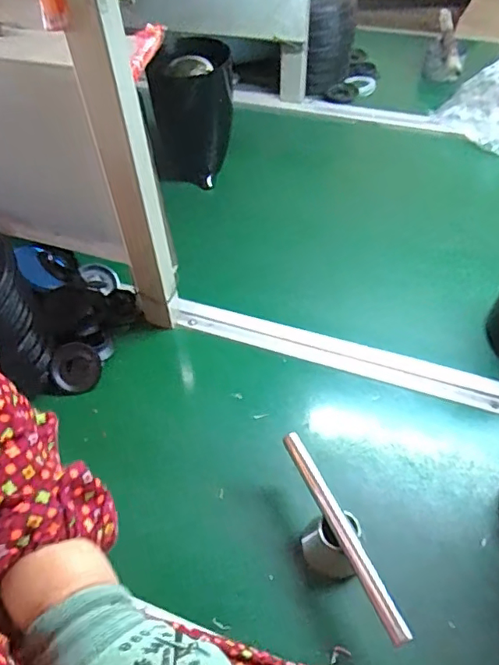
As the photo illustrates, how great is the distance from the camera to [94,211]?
669 millimetres

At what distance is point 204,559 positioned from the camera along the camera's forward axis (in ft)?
1.72

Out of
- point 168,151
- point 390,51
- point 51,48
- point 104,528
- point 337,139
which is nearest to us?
point 104,528

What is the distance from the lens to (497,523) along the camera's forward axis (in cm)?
54.5

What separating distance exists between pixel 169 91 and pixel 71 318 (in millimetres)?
367

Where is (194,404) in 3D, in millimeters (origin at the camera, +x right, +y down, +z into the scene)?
(-67, 87, 636)

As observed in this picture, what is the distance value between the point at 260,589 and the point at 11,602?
0.29 m

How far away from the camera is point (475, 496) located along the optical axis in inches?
22.11

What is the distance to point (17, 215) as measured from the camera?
704 mm

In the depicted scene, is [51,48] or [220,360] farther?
[220,360]

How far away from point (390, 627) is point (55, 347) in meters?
0.47

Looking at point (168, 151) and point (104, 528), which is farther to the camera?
point (168, 151)

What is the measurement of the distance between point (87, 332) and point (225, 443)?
8.97 inches

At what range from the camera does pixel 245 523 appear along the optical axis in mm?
546

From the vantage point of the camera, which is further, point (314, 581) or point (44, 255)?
point (44, 255)

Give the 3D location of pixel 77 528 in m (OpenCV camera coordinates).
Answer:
(-0.105, 0.119, 0.314)

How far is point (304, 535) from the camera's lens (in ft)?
1.77

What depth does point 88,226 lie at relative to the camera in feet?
2.26

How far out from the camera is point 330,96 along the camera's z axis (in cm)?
106.3

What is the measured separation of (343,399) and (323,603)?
0.23 meters

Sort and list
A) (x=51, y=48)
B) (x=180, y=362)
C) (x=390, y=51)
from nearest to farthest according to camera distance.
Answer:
(x=51, y=48) → (x=180, y=362) → (x=390, y=51)

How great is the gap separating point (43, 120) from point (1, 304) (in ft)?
0.68

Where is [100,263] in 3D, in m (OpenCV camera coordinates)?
(-0.206, -0.094, 0.726)
